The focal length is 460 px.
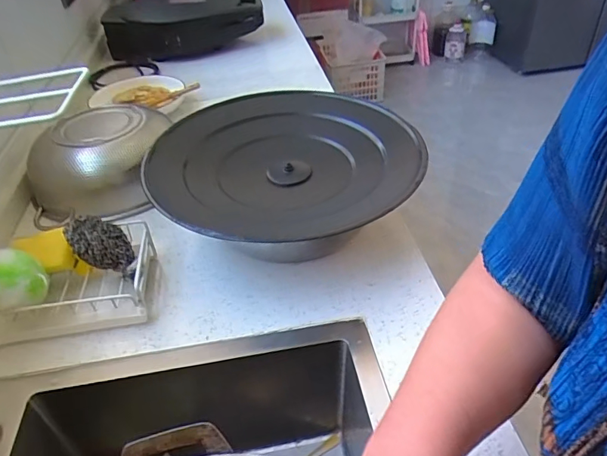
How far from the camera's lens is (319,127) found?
2.378 ft

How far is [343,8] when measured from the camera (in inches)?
100.78

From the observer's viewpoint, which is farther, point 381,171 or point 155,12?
point 155,12

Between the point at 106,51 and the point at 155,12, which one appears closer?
the point at 155,12

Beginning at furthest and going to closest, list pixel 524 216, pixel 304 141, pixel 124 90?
pixel 124 90 > pixel 304 141 > pixel 524 216

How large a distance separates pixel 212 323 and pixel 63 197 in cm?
33.8

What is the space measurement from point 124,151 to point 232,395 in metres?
0.41

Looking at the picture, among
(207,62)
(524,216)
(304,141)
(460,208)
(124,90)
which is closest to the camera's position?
(524,216)

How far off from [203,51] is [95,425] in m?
1.04

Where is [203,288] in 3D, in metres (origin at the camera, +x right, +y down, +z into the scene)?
(-0.129, 0.078, 0.597)

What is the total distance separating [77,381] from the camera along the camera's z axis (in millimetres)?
503

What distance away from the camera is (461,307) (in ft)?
1.13

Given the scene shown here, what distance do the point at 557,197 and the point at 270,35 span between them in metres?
1.19

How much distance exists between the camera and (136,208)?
727mm

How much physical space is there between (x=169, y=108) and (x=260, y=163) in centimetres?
43.2

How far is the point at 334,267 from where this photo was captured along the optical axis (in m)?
0.60

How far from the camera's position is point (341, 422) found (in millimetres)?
602

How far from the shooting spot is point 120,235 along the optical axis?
0.60 m

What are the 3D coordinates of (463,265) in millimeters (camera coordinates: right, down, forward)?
(652, 154, 1887)

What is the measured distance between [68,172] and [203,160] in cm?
23.8

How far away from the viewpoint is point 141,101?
105.3 centimetres

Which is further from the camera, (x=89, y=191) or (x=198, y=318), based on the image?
(x=89, y=191)

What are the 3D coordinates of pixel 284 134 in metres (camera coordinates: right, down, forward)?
(-0.030, -0.146, 0.727)
